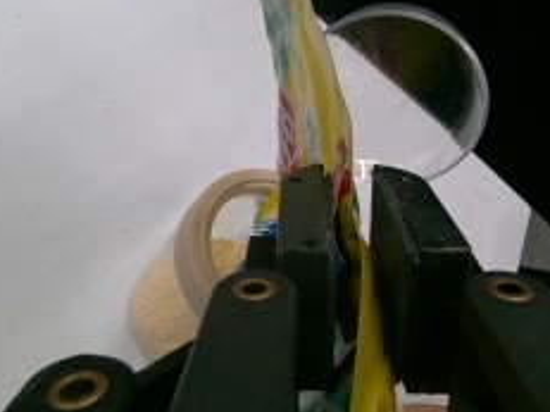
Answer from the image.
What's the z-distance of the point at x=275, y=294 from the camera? 73 millimetres.
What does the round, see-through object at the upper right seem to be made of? It seems to be made of clear plastic or glass.
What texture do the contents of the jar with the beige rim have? They look fine and grainy, like sand or crumbs.
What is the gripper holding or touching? A mostly yellow, colorful packet
